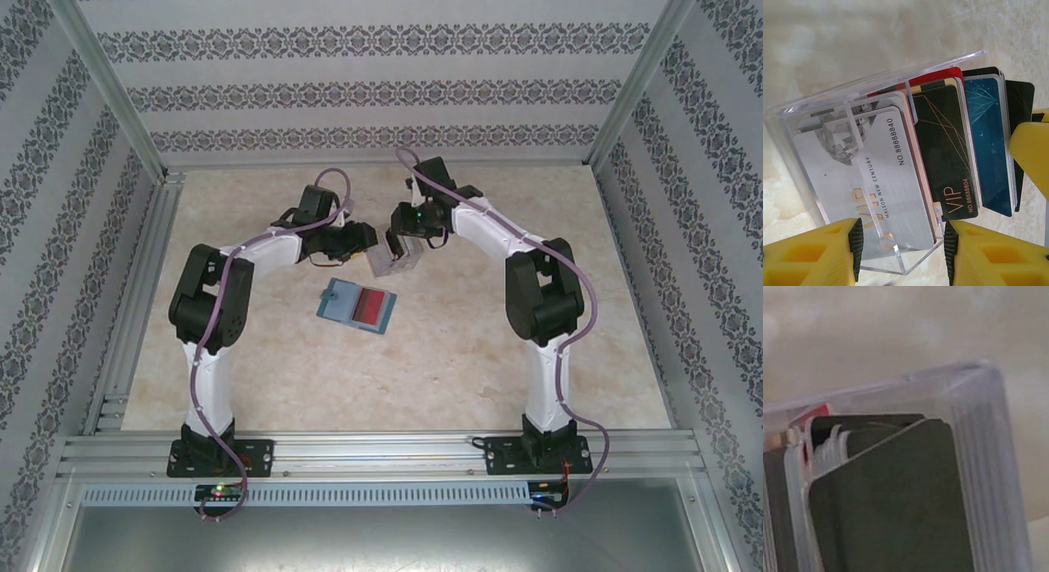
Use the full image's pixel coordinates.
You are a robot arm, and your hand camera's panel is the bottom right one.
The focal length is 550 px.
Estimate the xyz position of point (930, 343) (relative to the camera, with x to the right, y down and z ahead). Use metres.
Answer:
(0.007, -0.027, 0.176)

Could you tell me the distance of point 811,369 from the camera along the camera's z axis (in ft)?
0.61

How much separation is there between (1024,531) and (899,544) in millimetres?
55

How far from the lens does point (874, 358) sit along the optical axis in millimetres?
180

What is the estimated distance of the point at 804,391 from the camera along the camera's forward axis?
0.608ft

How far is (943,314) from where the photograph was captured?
17.5cm

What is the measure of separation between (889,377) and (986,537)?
5.7cm

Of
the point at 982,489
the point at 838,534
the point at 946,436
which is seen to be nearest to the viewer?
the point at 838,534

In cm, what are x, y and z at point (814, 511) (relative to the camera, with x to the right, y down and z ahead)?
(-1.9, 1.7, 11.6)

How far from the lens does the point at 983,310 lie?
0.17 m

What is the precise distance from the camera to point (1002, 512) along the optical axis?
0.17m

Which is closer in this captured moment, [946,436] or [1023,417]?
[946,436]

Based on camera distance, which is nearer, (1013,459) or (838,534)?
(838,534)

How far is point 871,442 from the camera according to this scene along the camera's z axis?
134 millimetres

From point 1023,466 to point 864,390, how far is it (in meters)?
0.05

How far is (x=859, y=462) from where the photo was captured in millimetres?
124

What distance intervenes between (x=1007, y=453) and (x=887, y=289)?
6.4 cm
